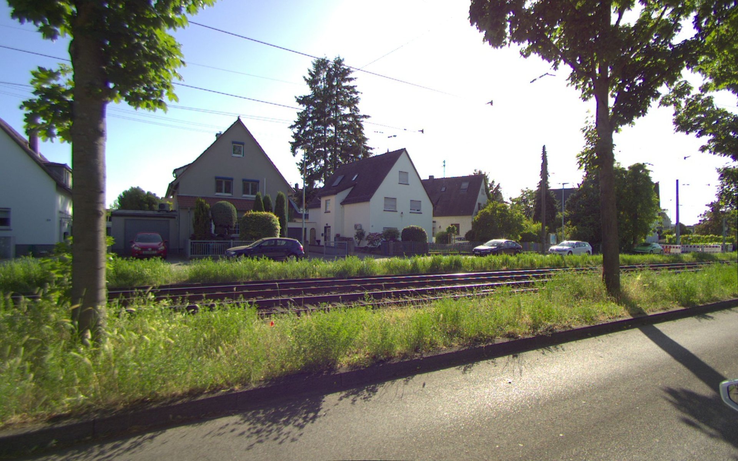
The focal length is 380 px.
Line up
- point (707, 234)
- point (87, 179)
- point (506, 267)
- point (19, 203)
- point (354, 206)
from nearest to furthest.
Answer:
point (87, 179), point (506, 267), point (19, 203), point (354, 206), point (707, 234)

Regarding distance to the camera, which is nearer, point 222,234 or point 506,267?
point 506,267

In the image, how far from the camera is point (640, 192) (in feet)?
150

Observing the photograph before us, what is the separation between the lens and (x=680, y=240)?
185 feet

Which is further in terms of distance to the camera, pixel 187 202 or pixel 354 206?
pixel 354 206

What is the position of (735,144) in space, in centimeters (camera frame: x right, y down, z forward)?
(1398, -328, 1456)

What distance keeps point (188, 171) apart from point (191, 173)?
224 millimetres

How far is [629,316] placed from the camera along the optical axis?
672 centimetres

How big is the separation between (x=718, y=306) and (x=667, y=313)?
2.21 meters

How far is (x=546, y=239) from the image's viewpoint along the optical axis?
3869cm

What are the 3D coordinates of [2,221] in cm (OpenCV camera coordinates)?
(-2353, -73, 2408)

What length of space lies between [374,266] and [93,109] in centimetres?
1176

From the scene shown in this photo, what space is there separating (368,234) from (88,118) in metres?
28.8

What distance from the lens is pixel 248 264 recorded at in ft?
42.2

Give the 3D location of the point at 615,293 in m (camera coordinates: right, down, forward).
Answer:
(5.51, 1.30, 8.54)

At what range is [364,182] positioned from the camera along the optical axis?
3701cm

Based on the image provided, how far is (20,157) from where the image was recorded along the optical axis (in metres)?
22.5

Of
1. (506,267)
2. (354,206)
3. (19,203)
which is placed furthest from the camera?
(354,206)

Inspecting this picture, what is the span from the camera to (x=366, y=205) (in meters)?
34.8

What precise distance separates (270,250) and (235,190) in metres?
10.6

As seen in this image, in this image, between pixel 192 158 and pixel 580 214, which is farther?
pixel 580 214

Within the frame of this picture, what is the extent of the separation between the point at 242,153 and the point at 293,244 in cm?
1165

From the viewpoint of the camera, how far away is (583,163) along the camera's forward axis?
9.26m
